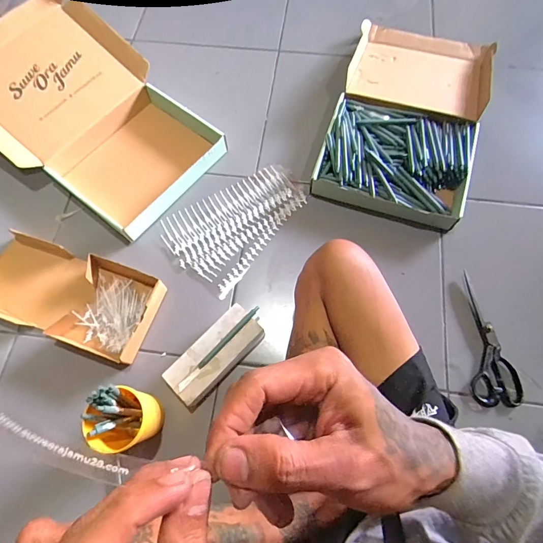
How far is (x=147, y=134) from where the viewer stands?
0.814m

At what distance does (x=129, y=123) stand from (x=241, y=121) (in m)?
0.255

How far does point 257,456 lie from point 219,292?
55.1cm

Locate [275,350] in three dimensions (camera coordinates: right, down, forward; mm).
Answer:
(7, 144, 653)

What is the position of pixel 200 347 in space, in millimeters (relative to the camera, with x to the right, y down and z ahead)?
(-124, 133, 622)

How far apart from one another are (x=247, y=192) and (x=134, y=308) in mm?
335

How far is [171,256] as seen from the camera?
0.728 metres

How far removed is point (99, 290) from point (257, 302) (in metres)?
0.313

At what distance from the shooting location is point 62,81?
771mm

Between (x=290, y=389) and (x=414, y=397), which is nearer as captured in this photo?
(x=290, y=389)

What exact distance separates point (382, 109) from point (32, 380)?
88.6cm

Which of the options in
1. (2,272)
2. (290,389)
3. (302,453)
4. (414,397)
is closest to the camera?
(302,453)

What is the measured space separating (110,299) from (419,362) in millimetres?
565

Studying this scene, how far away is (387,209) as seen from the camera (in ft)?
2.361

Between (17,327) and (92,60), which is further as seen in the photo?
(92,60)

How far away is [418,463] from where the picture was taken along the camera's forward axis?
0.184 metres

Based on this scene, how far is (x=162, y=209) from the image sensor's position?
75.8 cm

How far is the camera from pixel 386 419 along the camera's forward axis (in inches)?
7.38

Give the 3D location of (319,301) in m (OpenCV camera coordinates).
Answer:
(0.073, 0.045, 0.543)

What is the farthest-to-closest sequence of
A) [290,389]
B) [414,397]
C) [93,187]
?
1. [93,187]
2. [414,397]
3. [290,389]

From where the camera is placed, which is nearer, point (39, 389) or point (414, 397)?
point (414, 397)

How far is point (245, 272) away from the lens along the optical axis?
711 millimetres

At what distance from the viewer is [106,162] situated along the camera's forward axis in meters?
0.796
